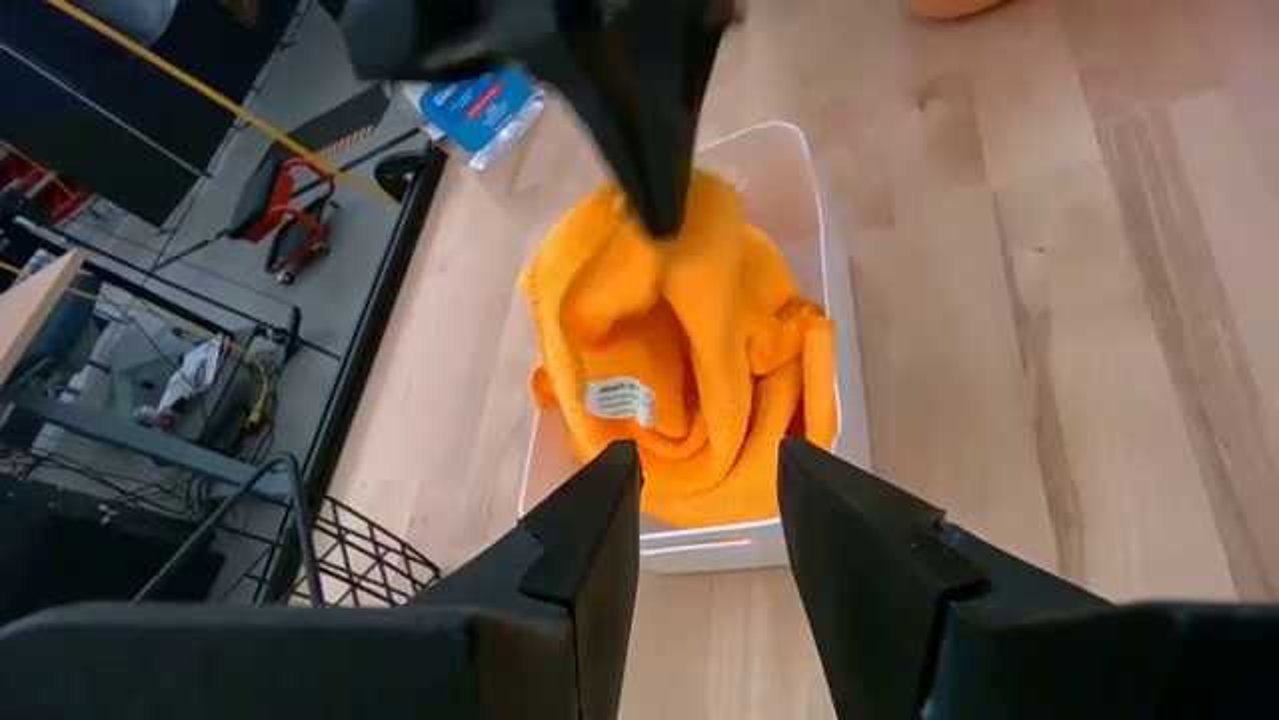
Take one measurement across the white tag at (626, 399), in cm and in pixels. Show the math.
Physical size: about 2.6 cm
Edge pixels: (588, 391), (653, 405)
Size in the image = sqrt((653 - 588)^2 + (405 - 391)^2) = 66 px
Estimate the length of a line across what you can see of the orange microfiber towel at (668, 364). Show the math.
Physical size: about 11.1 cm
Edge pixels: (571, 435), (790, 277)
Size in the image = sqrt((790 - 571)^2 + (435 - 277)^2) = 270 px
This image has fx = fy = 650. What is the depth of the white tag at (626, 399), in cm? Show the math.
Depth = focal length * physical size / size in the image = 650 * 2.6 / 66 = 25.6 cm
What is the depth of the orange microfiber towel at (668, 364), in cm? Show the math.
Depth = focal length * physical size / size in the image = 650 * 11.1 / 270 = 26.7 cm
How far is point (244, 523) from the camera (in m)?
2.380
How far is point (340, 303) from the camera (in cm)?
297.9
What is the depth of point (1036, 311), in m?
0.283
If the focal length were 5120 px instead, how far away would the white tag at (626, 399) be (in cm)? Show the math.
Depth = focal length * physical size / size in the image = 5120 * 2.6 / 66 = 201.7 cm
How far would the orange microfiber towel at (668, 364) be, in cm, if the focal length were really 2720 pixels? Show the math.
Depth = focal length * physical size / size in the image = 2720 * 11.1 / 270 = 111.8 cm
